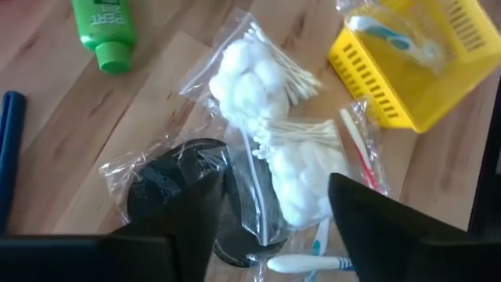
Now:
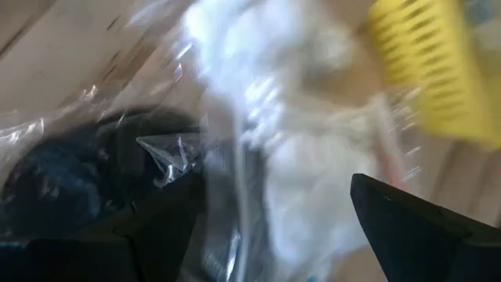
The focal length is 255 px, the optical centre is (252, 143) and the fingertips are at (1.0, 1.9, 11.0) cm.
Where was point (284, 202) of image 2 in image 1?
[284, 187]
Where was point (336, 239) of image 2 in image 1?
[322, 206]
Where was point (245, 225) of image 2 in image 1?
[261, 203]
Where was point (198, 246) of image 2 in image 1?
[237, 216]
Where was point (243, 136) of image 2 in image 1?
[252, 152]
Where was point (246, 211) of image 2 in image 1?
[260, 194]
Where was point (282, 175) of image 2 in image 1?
[278, 171]
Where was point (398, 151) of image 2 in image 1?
[361, 143]
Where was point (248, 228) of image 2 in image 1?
[263, 204]
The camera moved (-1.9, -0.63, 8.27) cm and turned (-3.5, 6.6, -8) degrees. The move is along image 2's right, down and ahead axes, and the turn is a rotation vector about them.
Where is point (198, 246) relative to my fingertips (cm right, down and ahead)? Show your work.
In image 1: (237, 216)
Lens distortion: small
Without the rotation = (237, 216) rotated by (3.5, -6.6, 8) degrees = (199, 196)
Disparity in y = 196 - 246 = -50 px
Pixels from centre = 196 - 143 = 53 px
Depth = (focal length * move down - pixels from centre * move ahead) / disparity = (255 * (-0.63) - 53 * 8.27) / (-50) = (-160.65 - 438.31) / (-50) = -598.96 / (-50) = 12.0 cm
Right of the camera = (x - centre x) * depth / focal length = (198 - 252) * 12.0 / 255 = -2.5 cm
Down from the camera = (y - centre y) * depth / focal length = (246 - 143) * 12.0 / 255 = 4.8 cm
From the fingertips = (right, down, depth) - fingertips = (-2.5, 4.8, 12.0) - (1.0, 1.9, 11.0) = (-3.5, 2.9, 1.0) cm
Would closing now pinch that exact spot? no
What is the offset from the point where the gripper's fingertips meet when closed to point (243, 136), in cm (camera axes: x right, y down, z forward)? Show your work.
In image 1: (252, 152)
Lens distortion: small
Without the rotation = (252, 152) rotated by (3.5, -6.6, 8) degrees = (222, 134)
Disparity in x = 222 - 243 = -21 px
Pixels from centre = 222 - 252 = -30 px
Depth = (focal length * move right - pixels from centre * move ahead) / disparity = (255 * (-1.9) - (-30) * 8.27) / (-21) = (-484.5 - (-248.1)) / (-21) = -236.4 / (-21) = 11.3 cm
Right of the camera = (x - centre x) * depth / focal length = (243 - 252) * 11.3 / 255 = -0.4 cm
Down from the camera = (y - centre y) * depth / focal length = (136 - 143) * 11.3 / 255 = -0.3 cm
From the fingertips = (right, down, depth) - fingertips = (-0.4, -0.3, 11.3) - (1.0, 1.9, 11.0) = (-1.4, -2.2, 0.3) cm
Would closing now pinch that exact spot? no
